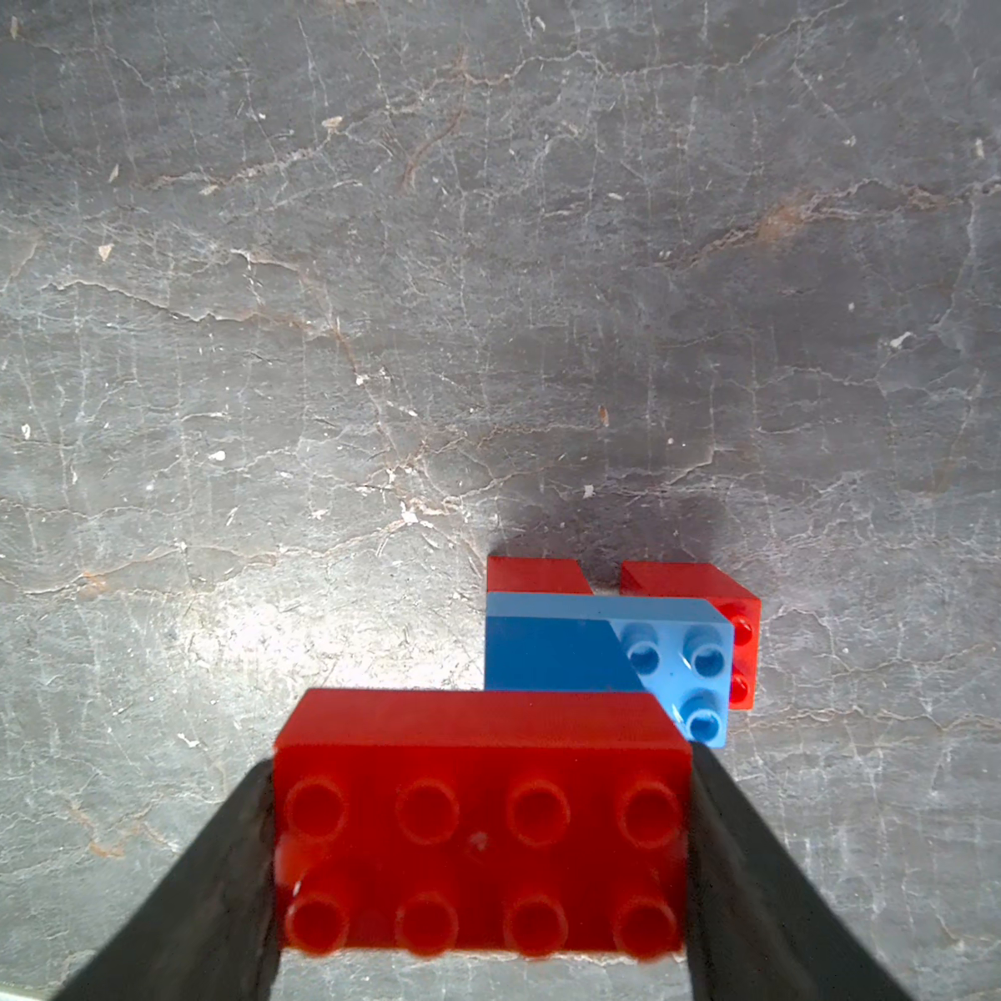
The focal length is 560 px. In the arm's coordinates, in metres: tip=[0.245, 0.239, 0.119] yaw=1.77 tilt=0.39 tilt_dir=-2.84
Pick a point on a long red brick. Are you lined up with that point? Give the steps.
Long red brick: pixel (479, 831)
Spot straight below the gripper: (474, 805)
Error right in the picture: about 0.001 m
Error up in the picture: about 0.002 m
Picture right, in the arm's axes = (cos(yaw), sin(yaw)) = (cos(1.77), sin(1.77)) = (-0.198, 0.980)
Picture up, in the arm's axes = (-sin(yaw), cos(yaw)) = (-0.980, -0.198)
Move = error right * picture right + error up * picture up = 0.001 * (-0.198, 0.980) + 0.002 * (-0.980, -0.198) = (-0.002, 0.001) m
Target = tip + move = (0.245, 0.239) + (-0.002, 0.001) = (0.243, 0.240) m
Length of the move = sqrt((-0.002)^2 + 0.001^2) = 0.002 m
Lined up (within 0.02 m)? 0.002 < 0.02, so yes
